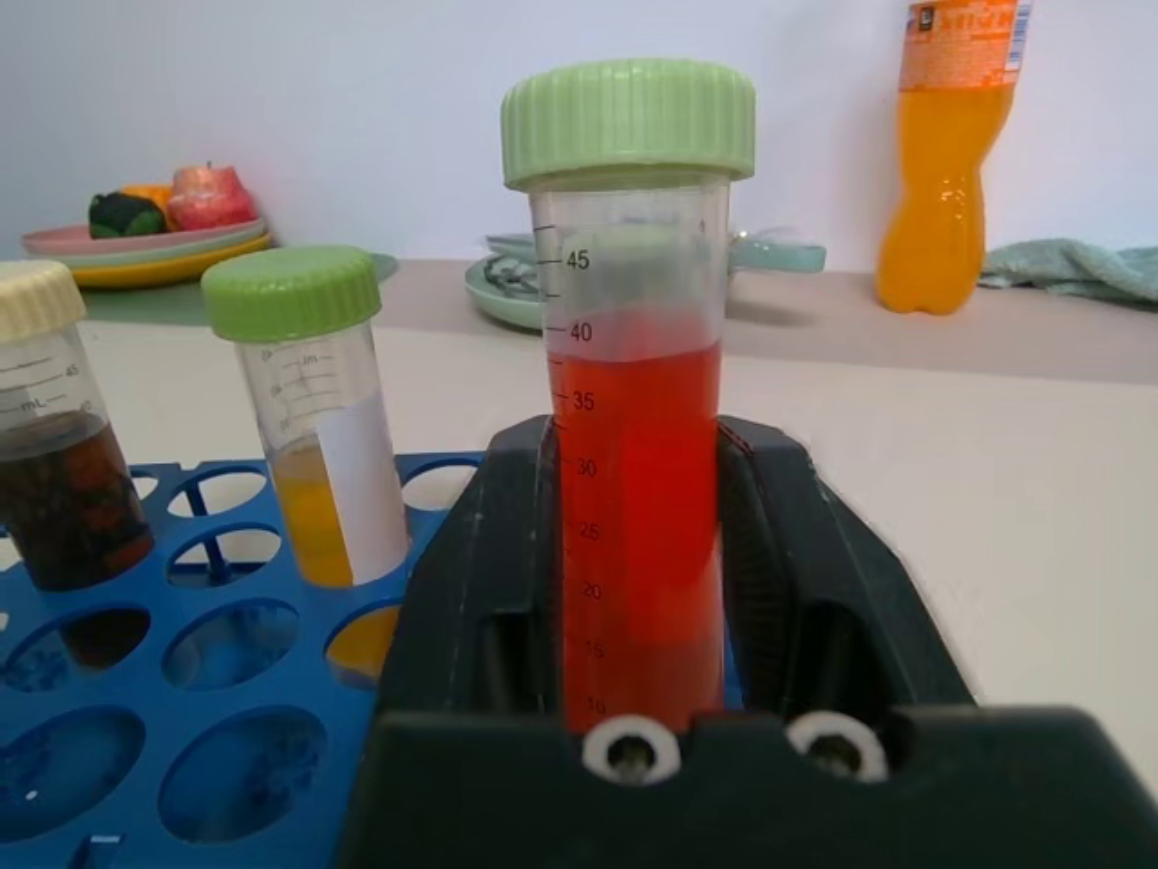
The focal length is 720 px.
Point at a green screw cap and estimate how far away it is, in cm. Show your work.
Location: (283, 294)
Edge pixels: (206, 305), (374, 281)
Span in the image = sqrt((374 - 206)^2 + (305 - 281)^2) = 170 px
Real span ≈ 3.1 cm
Distance from the camera = focal length * real span / span in the image = 720 * 3.1 / 170 = 13.1 cm
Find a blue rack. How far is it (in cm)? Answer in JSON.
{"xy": [246, 687], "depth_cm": 12.5}
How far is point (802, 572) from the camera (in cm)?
6.9
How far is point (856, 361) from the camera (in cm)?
38.0
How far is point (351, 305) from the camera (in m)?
0.132
